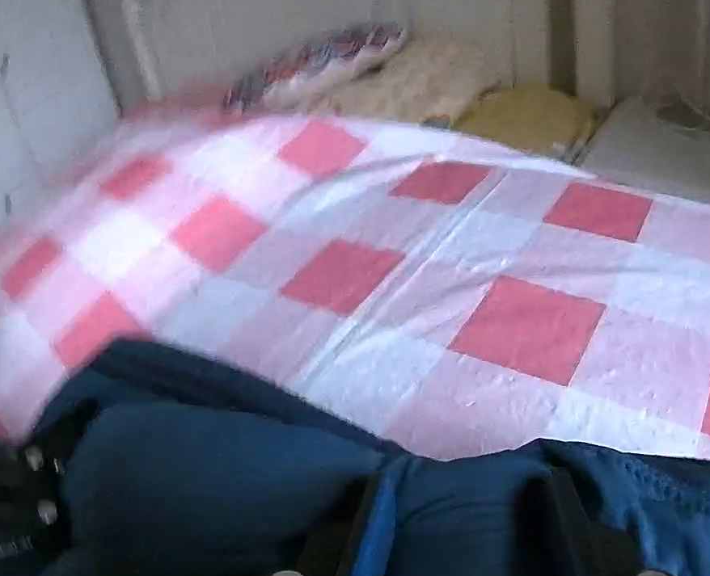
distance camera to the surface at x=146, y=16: 152.4 centimetres
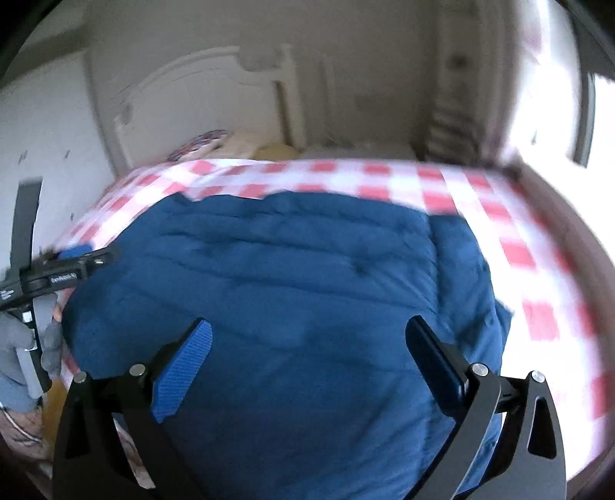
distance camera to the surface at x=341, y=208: 24.3 centimetres
